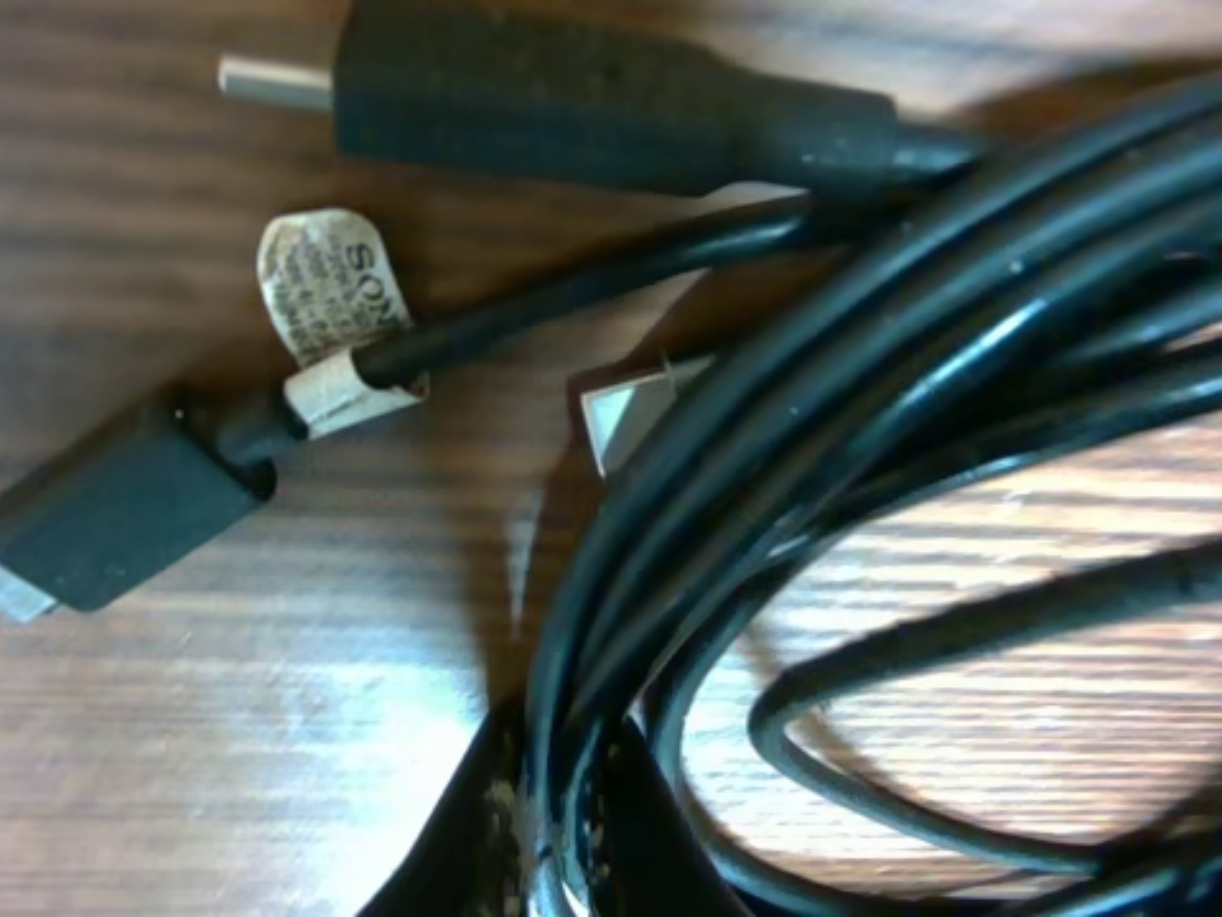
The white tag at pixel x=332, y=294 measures one centimetre across.
